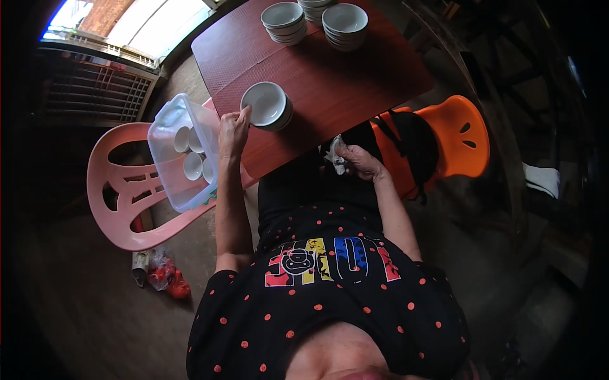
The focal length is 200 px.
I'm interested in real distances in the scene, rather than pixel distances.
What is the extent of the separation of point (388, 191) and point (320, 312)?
32.7 centimetres

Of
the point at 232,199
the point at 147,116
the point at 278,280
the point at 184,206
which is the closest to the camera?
the point at 278,280

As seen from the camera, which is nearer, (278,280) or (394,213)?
(278,280)

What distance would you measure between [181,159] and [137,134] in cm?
24.8

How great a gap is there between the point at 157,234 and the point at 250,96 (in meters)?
0.486

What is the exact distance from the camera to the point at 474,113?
0.388 meters

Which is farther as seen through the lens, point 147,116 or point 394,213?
point 147,116

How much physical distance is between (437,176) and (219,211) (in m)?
0.757

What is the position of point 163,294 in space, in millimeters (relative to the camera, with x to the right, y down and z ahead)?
(-1123, 882, 1108)

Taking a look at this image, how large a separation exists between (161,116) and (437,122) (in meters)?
0.961

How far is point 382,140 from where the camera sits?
0.690 meters

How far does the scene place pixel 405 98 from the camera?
40.8 cm

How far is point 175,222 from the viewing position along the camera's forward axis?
1.709 ft

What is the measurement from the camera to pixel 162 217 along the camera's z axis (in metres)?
1.192

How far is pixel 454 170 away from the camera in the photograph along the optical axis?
1.812 feet

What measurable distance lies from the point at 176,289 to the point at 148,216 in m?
0.618

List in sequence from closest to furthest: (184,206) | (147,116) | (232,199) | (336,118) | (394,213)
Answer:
(232,199) → (394,213) → (336,118) → (184,206) → (147,116)

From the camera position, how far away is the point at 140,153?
1.125m

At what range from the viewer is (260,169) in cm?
51.1

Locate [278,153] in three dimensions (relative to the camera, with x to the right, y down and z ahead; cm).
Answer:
(-5.8, -8.4, 50.0)

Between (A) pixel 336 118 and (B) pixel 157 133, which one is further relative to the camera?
(B) pixel 157 133

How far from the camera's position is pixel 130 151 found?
45.25 inches

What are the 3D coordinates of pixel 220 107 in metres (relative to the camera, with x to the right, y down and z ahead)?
(-0.232, -0.229, 0.498)
